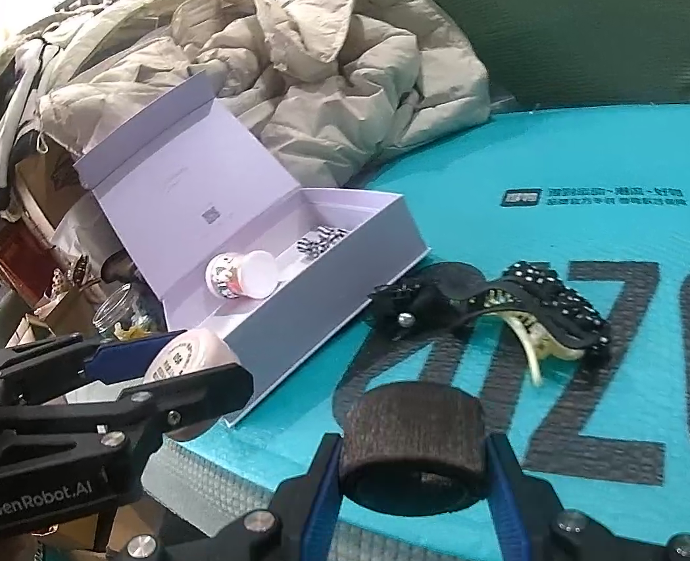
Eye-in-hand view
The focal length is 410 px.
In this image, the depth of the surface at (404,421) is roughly 3.8 in.
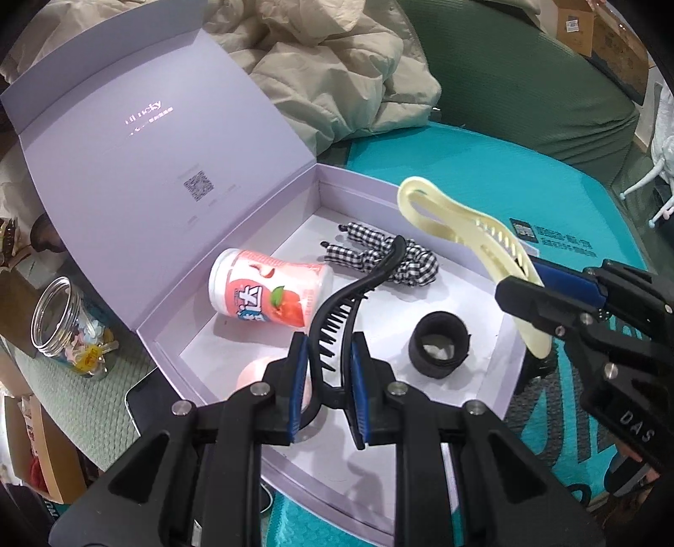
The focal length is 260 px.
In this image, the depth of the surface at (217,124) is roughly 7.2 in.
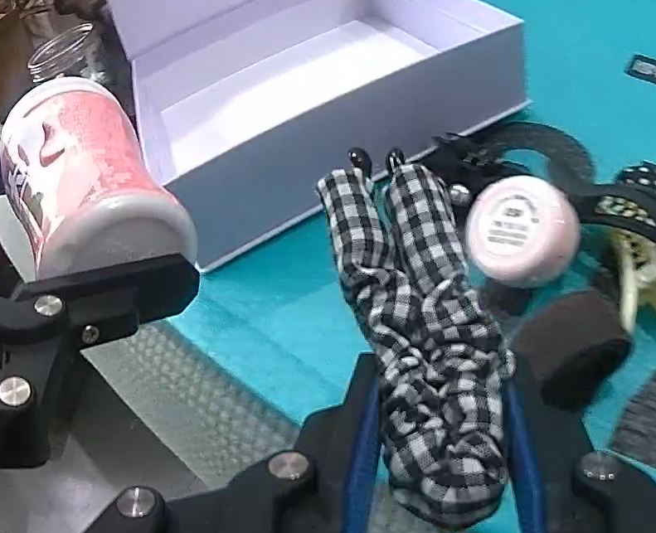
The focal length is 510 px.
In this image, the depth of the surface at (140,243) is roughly 5.2 in.
